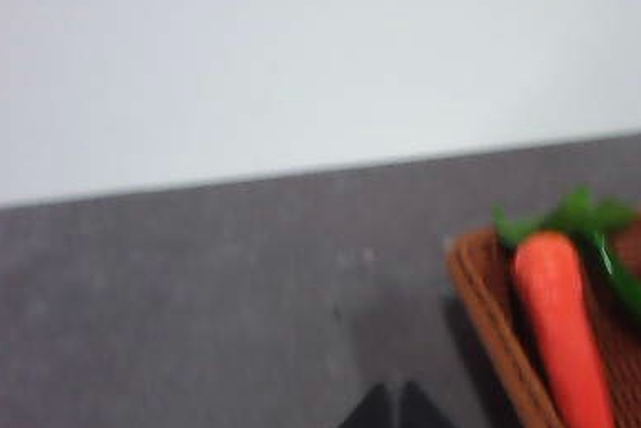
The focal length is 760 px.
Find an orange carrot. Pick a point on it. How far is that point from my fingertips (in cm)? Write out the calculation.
Where the fingertips would meet: at (402, 404), depth ≈ 12.3 cm
Orange carrot: at (548, 278), depth ≈ 40.5 cm
Forward = object depth − fingertip depth = 40.5 − 12.3 = 28.2 cm
Right of the fingertips ≈ 8.0 cm
Down from the fingertips ≈ 0.1 cm
Distance = √(forward² + right² + down²) = √(28.2² + 8.0² + 0.1²) = 29.3 cm
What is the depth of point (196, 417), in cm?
42.4
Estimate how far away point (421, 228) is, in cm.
62.1
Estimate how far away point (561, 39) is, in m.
0.739
